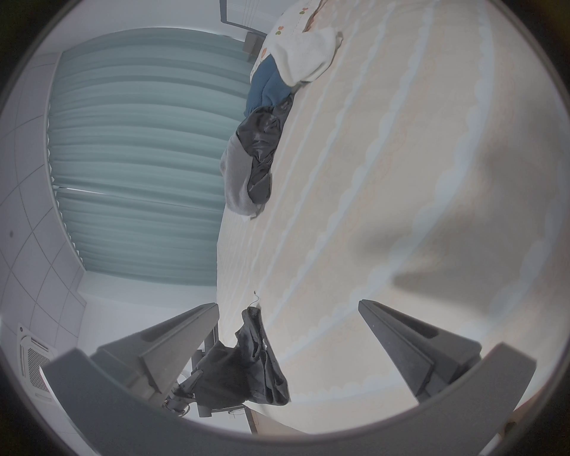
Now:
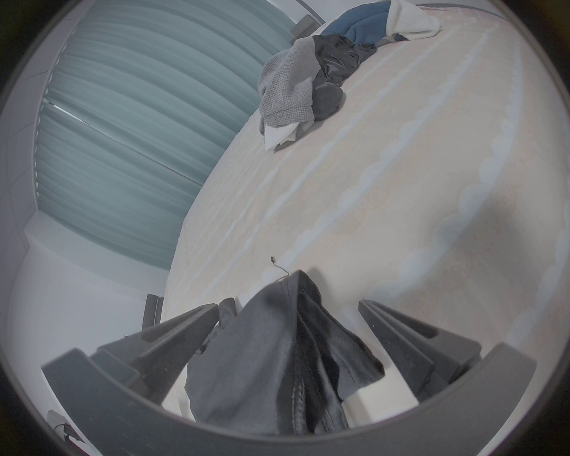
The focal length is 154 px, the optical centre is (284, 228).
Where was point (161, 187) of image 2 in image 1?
[190, 223]
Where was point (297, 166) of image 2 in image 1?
[257, 240]
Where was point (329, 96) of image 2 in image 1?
[261, 189]
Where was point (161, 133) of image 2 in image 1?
[175, 182]
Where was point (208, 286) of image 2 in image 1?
[238, 302]
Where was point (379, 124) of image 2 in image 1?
[277, 226]
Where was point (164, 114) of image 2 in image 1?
[170, 166]
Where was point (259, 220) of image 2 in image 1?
[249, 269]
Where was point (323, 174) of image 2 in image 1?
[263, 252]
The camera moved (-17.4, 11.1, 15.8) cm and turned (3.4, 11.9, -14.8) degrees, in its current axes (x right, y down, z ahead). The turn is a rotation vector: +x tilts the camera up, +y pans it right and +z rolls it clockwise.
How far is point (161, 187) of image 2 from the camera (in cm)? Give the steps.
Same point in image 1: (190, 223)
Lens distortion: too large to triangulate
Estimated depth ≈ 127.3 cm
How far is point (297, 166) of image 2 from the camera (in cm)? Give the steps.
Same point in image 1: (257, 240)
Lens distortion: small
With the camera's turn undone = (257, 240) rotated by (-3.4, -11.9, 14.8) degrees = (219, 238)
Disparity in x = 219 - 297 = -78 px
Pixels from centre = 219 - 284 = -65 px
Depth = (focal length · move right - pixels from centre · move ahead) / disparity = (154 · (-17.4) - (-65) · 15.8) / (-78) = (-2679.6 - (-1027)) / (-78) = -1652.6 / (-78) = 21.2 cm
